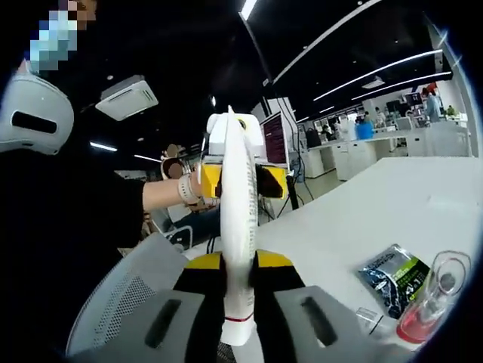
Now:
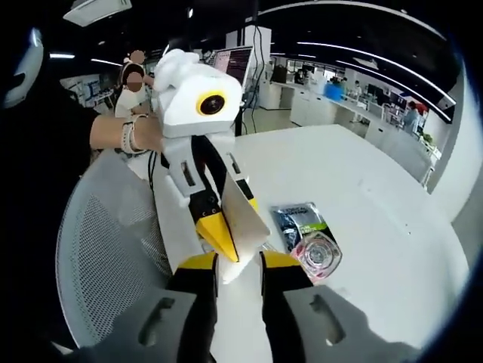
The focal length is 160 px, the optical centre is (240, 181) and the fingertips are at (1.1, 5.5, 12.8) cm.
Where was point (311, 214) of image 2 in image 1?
[398, 256]
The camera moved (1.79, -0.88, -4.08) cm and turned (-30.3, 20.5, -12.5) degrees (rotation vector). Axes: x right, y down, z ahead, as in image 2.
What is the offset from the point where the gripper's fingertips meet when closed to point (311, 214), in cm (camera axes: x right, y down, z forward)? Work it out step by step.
Same point in image 1: (398, 256)
Lens distortion: too large to triangulate
Depth ~ 33.7 cm
Right of the camera ~ 16.4 cm
Down from the camera ~ 7.7 cm
From the fingertips = (right, down, depth) - fingertips = (16.4, 7.7, 33.7) - (1.1, 5.5, 12.8) = (15.3, 2.2, 20.9) cm
Between the fingers? no
